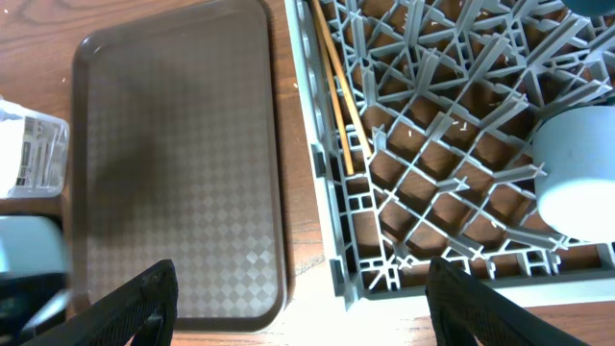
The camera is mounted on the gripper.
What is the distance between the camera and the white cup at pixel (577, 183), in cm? Maybe 21 centimetres.
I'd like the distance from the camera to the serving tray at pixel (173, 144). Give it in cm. Somewhere near 41 centimetres.
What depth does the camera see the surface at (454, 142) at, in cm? Its depth is about 32 centimetres.
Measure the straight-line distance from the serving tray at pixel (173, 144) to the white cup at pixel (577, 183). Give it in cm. Best guess: 41 centimetres.
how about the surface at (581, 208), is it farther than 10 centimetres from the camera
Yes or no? yes
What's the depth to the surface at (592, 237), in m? 0.22 metres, roughly.
